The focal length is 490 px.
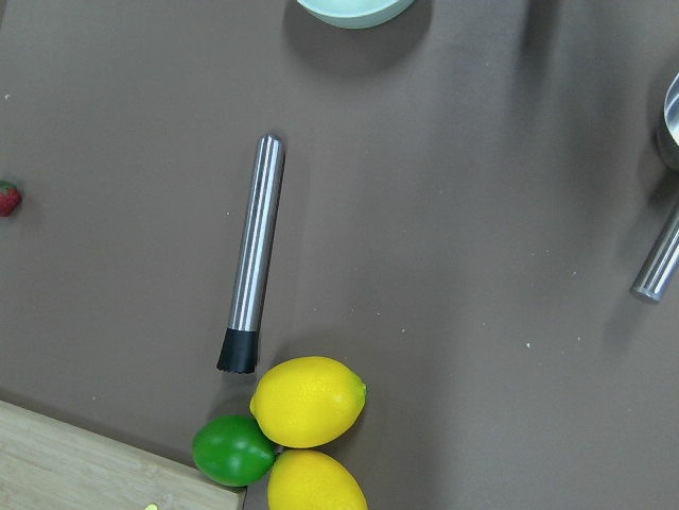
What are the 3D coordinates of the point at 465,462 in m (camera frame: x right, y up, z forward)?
(0.098, -0.165, 0.387)

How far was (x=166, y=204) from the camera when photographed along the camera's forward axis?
0.47 meters

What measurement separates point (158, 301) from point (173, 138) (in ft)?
0.51

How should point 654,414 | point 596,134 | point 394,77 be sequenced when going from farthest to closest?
point 394,77
point 596,134
point 654,414

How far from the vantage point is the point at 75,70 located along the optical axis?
502 mm

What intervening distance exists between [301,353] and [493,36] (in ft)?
1.03

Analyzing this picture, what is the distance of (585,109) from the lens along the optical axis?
1.276 ft

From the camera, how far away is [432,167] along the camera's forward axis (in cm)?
41.2

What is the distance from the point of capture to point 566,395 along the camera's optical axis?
1.229ft

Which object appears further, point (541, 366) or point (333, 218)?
point (333, 218)

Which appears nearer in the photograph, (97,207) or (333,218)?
(333,218)

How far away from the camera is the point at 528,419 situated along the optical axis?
1.243ft

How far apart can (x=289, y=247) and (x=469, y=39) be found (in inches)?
9.22

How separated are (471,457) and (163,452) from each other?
10.64 inches

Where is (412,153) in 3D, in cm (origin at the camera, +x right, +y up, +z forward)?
(6.1, 8.5, 41.7)

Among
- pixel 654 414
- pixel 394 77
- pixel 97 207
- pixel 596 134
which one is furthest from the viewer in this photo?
pixel 97 207

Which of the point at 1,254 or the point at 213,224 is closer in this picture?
the point at 213,224

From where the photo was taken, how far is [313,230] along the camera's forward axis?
431mm

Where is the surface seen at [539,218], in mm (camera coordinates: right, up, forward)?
(158, 28, 390)

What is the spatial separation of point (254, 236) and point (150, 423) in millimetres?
200

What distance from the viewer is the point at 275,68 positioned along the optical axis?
45.2 centimetres

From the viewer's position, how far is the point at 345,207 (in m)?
0.43

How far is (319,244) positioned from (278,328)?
82 mm
